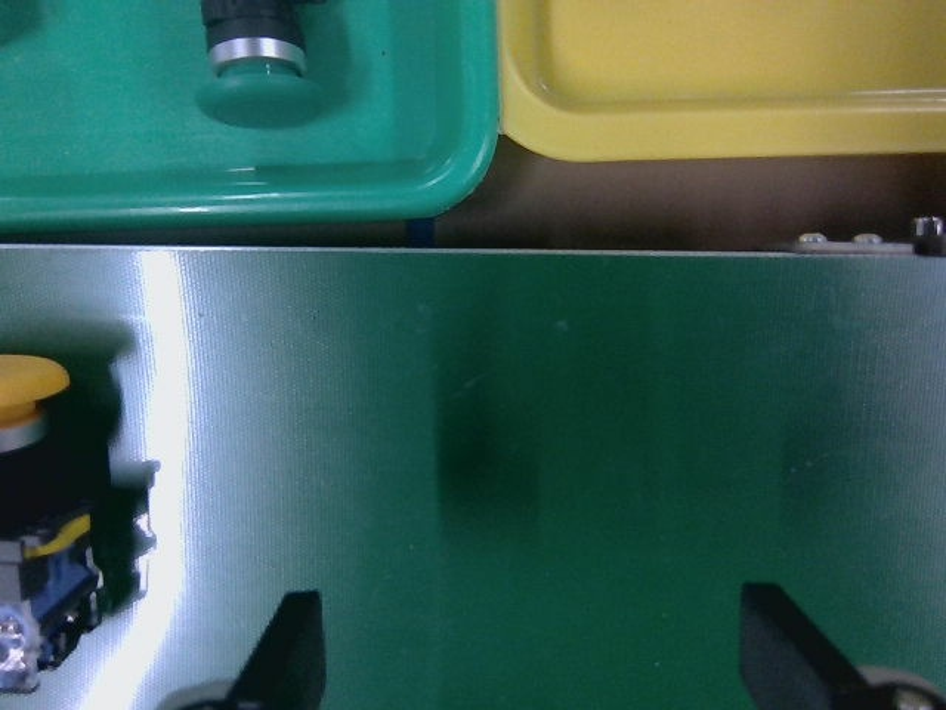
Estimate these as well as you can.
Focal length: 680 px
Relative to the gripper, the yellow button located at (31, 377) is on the left.
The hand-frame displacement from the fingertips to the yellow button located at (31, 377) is 12.3 cm to the left, 5.2 cm up and 1.5 cm forward.
